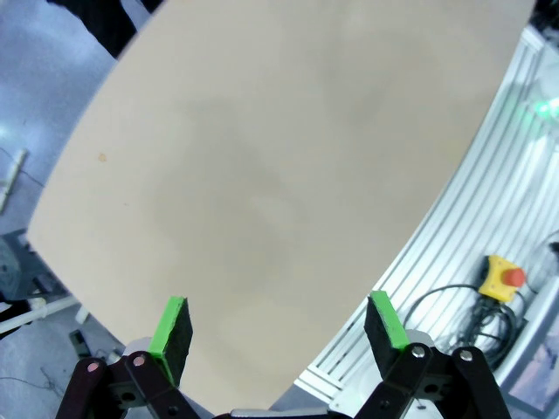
**So how far away from us is the spot at pixel (286, 269) in this picture (inches)? Number only.**
19

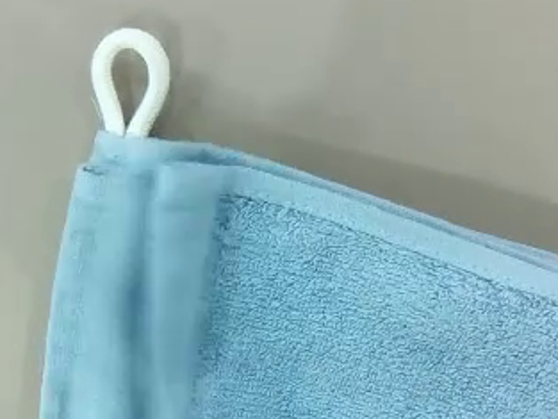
**So how far away from us is the spot at pixel (20, 129) in this picture (inches)? Number only.**
7

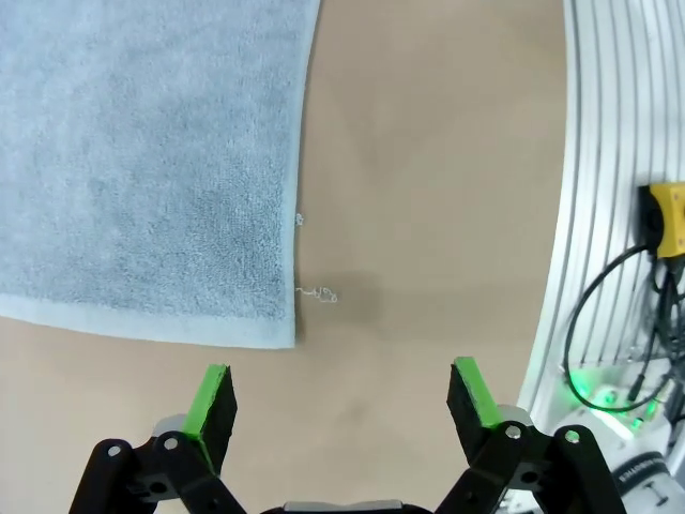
**So how far away from us is the spot at pixel (523, 361) in this picture (inches)? Number only.**
9

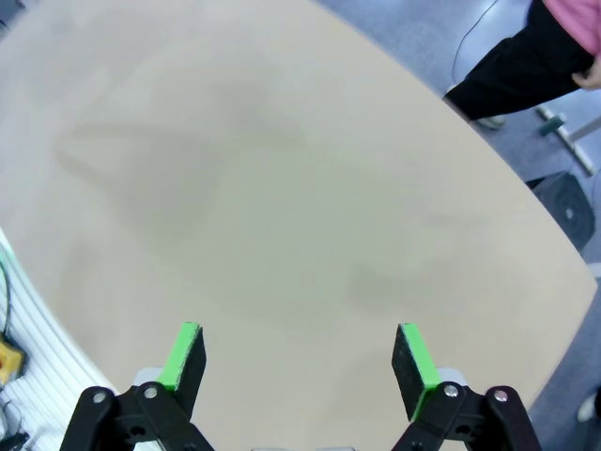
**So how far away from us is the spot at pixel (582, 213) in this picture (inches)? Number only.**
36

